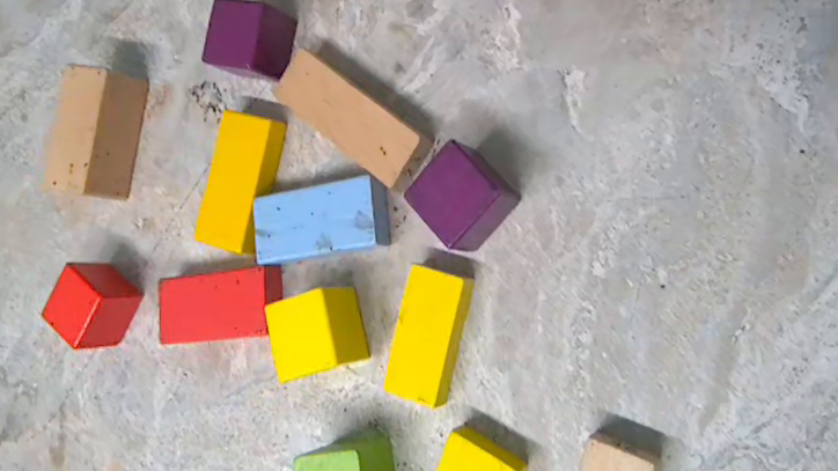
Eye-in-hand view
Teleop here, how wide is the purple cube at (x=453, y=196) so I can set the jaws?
~0.034 m
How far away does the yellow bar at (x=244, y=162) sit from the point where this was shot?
~0.362 m
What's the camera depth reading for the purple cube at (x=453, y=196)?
~0.301 m
